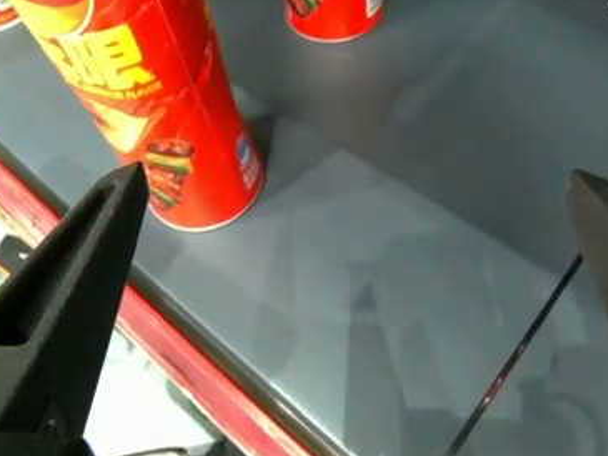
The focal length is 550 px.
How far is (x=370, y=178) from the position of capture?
0.299 m

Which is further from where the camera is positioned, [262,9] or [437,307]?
[262,9]

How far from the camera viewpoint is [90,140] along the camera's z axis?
0.341 metres

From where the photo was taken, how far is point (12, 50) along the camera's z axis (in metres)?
0.394

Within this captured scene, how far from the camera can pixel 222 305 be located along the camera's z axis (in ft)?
0.914

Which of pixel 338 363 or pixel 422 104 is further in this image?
pixel 422 104

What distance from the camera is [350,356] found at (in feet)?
0.847

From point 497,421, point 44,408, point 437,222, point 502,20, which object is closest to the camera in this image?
point 44,408

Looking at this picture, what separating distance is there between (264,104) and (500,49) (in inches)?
5.88

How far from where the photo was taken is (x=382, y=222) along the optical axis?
11.26 inches

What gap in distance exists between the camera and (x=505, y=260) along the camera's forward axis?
0.266m

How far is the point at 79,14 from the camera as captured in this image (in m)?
0.169

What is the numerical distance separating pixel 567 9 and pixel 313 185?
0.645ft

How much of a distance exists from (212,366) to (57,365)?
0.626 ft

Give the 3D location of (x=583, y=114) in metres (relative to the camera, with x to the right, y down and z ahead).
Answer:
(0.156, -0.064, 0.296)

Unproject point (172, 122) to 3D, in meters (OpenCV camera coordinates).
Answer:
(-0.053, -0.042, 0.218)

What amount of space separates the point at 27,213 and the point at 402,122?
235 mm

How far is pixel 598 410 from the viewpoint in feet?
0.763

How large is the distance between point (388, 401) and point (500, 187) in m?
0.124

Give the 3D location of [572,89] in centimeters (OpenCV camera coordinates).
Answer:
(15.4, -8.0, 30.4)

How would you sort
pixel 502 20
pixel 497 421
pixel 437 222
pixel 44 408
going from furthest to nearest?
pixel 502 20 > pixel 437 222 > pixel 497 421 > pixel 44 408

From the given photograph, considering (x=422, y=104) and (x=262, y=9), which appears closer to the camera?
(x=422, y=104)

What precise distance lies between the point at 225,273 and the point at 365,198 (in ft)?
0.275
